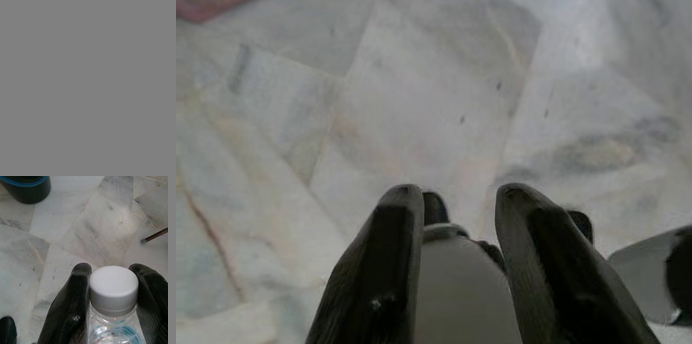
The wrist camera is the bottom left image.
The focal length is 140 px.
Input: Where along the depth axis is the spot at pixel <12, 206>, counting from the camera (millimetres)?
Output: 820 mm
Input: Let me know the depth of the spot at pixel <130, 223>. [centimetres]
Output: 80.9 cm
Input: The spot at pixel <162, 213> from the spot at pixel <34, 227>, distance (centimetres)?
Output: 75.0 cm
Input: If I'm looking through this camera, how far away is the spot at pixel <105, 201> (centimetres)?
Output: 82.7 cm
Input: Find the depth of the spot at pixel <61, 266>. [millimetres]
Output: 731 mm
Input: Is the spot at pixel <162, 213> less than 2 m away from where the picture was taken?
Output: yes
